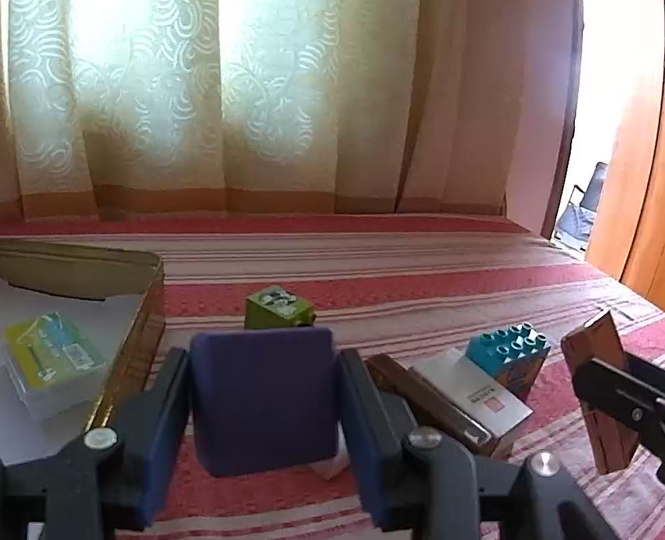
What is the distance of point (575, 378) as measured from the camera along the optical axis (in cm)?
16.1

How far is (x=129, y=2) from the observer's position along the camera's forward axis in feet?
1.12

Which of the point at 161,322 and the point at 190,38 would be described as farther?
the point at 190,38

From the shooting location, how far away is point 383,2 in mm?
460

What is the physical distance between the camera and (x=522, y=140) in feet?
2.43

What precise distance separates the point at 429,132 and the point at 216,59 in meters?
0.32

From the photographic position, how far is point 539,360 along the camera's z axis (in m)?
0.27

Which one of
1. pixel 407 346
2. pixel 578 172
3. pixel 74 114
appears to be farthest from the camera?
pixel 578 172

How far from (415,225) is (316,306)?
0.957ft

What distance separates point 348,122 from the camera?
1.752ft

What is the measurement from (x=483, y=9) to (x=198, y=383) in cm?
64.2

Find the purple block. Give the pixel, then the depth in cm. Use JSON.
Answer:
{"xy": [264, 398], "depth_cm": 10.2}

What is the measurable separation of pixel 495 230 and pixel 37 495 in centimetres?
67.9

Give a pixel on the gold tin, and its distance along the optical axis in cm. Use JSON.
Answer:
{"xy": [146, 307], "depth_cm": 22.0}

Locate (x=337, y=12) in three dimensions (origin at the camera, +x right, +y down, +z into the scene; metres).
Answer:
(0.018, -0.307, 0.430)

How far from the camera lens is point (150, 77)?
0.39m

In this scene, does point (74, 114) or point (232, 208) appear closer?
point (74, 114)

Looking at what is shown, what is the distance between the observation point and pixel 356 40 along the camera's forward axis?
0.49 meters

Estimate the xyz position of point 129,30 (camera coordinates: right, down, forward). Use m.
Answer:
(-0.214, -0.267, 0.361)
